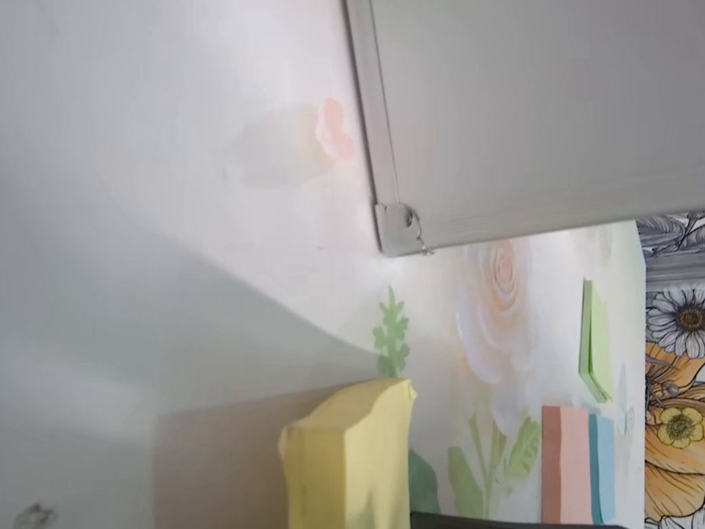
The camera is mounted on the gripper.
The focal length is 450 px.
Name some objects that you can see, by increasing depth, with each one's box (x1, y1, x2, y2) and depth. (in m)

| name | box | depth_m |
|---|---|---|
| pink sticky note pad | [542, 406, 593, 524] | 0.283 |
| blue sticky note pad | [589, 413, 615, 524] | 0.363 |
| green sticky note pad | [579, 280, 612, 403] | 0.376 |

